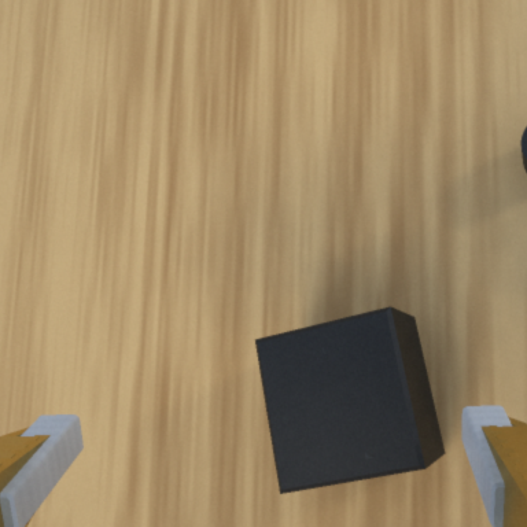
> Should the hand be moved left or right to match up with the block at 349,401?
Confirmed: right.
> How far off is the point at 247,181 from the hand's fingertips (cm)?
Around 9.6 centimetres to the point at 247,181.
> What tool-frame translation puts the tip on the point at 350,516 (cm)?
Looks like 1.6 centimetres to the right, 4.7 centimetres down and 3.6 centimetres forward.
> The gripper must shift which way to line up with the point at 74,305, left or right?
It's left for the point at 74,305.
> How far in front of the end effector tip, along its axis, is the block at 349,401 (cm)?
The block at 349,401: 1.9 centimetres.
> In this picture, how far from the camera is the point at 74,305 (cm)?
It's roughly 21.5 centimetres from the lens.
